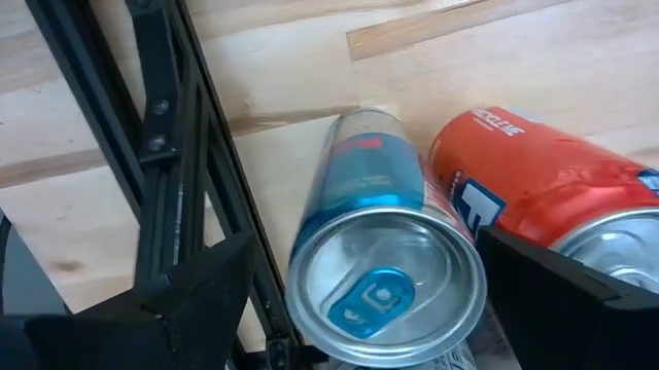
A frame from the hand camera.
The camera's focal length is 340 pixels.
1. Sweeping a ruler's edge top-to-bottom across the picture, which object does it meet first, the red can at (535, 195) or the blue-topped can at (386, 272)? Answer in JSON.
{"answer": "the red can"}
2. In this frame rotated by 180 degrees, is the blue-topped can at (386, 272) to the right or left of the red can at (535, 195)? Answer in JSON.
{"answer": "right"}
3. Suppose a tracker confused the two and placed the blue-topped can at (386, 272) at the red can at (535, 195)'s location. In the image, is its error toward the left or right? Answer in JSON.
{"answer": "right"}
